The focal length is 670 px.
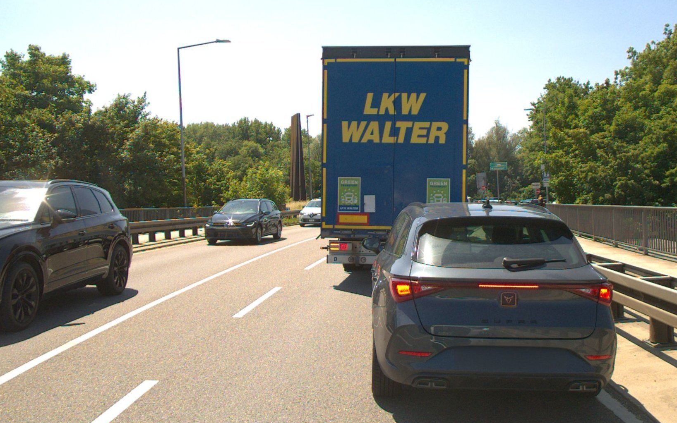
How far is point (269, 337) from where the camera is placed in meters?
7.46

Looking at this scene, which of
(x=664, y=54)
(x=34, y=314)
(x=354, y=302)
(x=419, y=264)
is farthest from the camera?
(x=664, y=54)

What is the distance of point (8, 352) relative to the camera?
671 centimetres

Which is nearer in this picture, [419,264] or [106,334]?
[419,264]

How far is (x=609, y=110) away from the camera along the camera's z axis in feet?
161

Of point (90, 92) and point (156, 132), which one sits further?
point (90, 92)

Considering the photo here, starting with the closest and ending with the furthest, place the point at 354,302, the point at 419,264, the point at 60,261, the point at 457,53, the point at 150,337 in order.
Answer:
1. the point at 419,264
2. the point at 150,337
3. the point at 60,261
4. the point at 354,302
5. the point at 457,53

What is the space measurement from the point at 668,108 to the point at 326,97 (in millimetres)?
43303

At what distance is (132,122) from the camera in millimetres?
36330

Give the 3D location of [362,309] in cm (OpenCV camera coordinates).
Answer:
(33, 129, 929)

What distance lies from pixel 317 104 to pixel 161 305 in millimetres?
4366

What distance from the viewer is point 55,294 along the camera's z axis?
8437 millimetres

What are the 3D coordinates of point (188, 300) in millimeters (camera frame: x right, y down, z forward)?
(-2210, 1255, 10009)

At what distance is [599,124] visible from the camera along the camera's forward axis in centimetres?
5015

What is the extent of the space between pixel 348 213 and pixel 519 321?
25.3 ft

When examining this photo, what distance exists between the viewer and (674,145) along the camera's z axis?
42.8 meters

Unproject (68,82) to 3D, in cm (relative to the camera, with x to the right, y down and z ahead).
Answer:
(-1382, -631, 3461)

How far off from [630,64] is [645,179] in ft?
89.6

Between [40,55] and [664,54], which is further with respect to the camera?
[664,54]

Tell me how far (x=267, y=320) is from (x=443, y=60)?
18.1ft

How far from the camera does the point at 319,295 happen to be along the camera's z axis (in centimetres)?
1082

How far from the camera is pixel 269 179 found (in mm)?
44967

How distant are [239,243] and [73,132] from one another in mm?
12961
